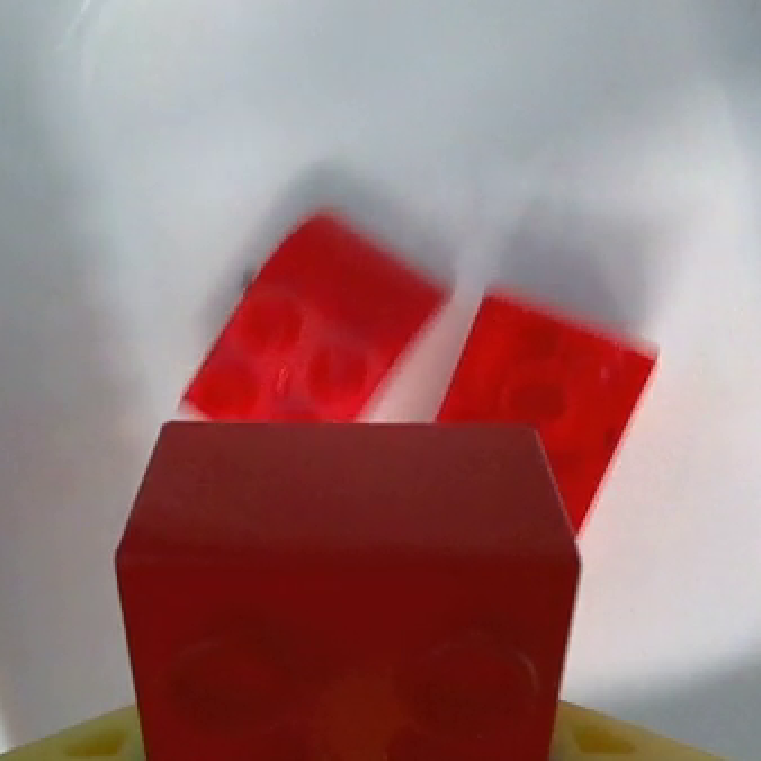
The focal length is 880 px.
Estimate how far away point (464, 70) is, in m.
0.175
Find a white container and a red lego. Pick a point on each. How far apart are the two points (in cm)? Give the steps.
White container: pixel (730, 115), depth: about 16.5 cm
Red lego: pixel (350, 593), depth: about 6.0 cm
Gap in the image plane: about 10.1 cm
Depth gap = 16.5 - 6.0 = 10.5 cm
Distance = sqrt(gap in the image plane^2 + depth gap^2) = sqrt(10.1^2 + 10.5^2) = 14.6 cm
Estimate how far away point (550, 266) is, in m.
0.176
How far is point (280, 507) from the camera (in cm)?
6.3
